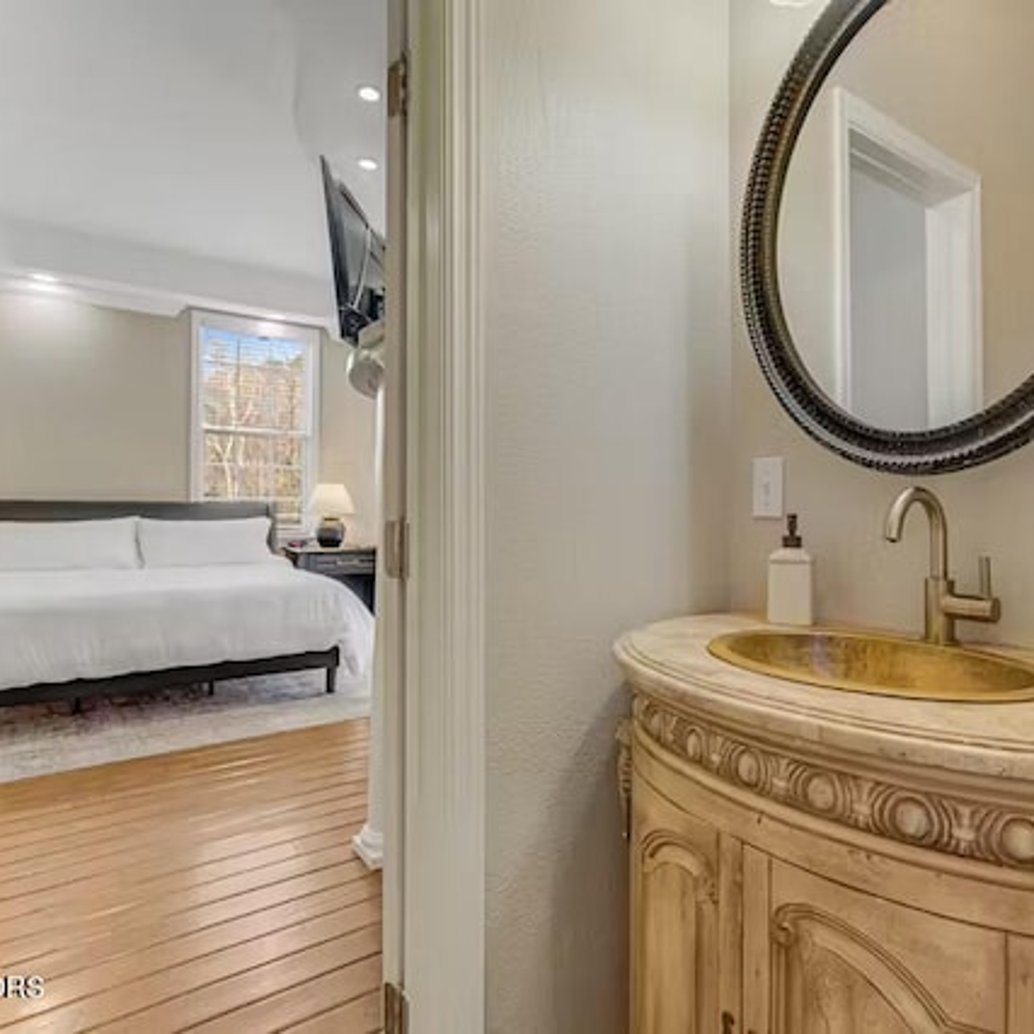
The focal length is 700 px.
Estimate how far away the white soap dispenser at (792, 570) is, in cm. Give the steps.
Endpoints: (790, 513), (789, 625)
Actual size: about 21.3 cm
Size in the image = sqrt((790 - 789)^2 + (625 - 513)^2) = 112 px
Distance = focal length * actual size / size in the image = 700 * 21.3 / 112 = 133.1 cm
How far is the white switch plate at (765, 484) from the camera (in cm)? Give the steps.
Endpoints: (767, 456), (767, 519)
Actual size: about 13.3 cm
Size in the image = 519 - 456 = 63 px
Distance = focal length * actual size / size in the image = 700 * 13.3 / 63 = 147.8 cm
